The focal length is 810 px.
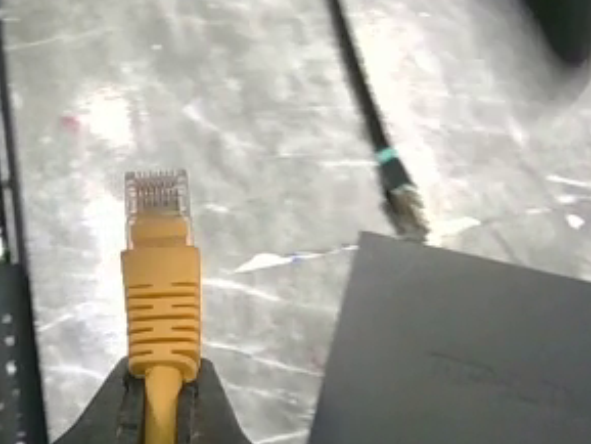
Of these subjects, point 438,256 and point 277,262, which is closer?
point 438,256

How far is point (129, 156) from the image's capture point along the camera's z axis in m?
0.400

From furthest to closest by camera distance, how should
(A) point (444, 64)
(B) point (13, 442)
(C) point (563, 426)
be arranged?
(A) point (444, 64), (B) point (13, 442), (C) point (563, 426)

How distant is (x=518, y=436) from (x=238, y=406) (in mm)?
120

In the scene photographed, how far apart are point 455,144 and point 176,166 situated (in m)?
0.132

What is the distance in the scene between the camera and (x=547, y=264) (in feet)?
1.225

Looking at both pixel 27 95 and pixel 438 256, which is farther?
pixel 27 95

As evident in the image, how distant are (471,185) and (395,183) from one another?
1.38 inches

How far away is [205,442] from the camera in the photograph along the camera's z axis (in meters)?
0.097

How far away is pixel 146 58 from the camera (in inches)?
16.30

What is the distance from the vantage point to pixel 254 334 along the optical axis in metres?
0.372

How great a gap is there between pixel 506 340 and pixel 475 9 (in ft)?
0.544

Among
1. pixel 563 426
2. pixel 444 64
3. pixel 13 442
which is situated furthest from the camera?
pixel 444 64

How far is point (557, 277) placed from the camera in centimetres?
34.6

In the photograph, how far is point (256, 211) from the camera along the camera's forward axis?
38.8 cm

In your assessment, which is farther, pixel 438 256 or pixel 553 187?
pixel 553 187

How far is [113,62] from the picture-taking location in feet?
1.361

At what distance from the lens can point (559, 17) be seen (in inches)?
4.45

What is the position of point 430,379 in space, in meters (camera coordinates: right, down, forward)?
(0.055, 0.065, 0.338)

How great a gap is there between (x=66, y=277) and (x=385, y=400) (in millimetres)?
164

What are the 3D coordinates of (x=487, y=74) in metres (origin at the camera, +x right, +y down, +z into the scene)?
(0.089, -0.069, 0.400)

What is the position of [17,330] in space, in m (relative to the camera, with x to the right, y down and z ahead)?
(-0.136, 0.053, 0.378)
